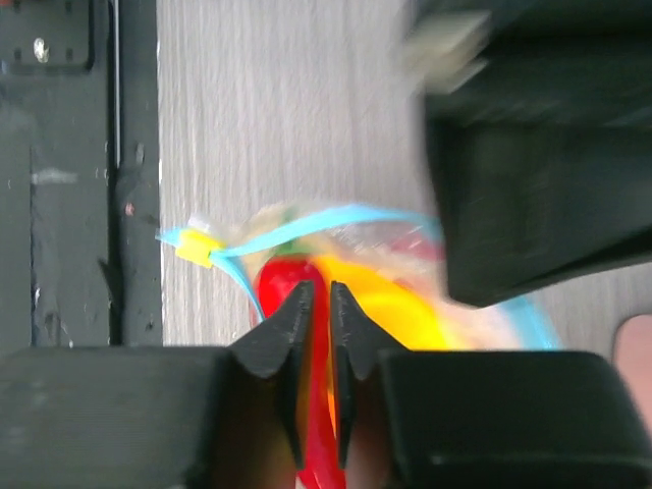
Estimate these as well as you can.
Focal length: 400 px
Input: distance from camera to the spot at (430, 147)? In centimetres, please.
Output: around 8.0 centimetres
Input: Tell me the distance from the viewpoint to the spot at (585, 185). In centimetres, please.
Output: around 8.1 centimetres
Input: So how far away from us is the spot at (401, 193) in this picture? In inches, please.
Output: around 13.2 inches
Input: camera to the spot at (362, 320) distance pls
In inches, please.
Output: around 4.1 inches
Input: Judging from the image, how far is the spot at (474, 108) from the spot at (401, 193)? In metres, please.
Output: around 0.270 metres
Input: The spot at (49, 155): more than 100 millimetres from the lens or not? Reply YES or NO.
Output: YES
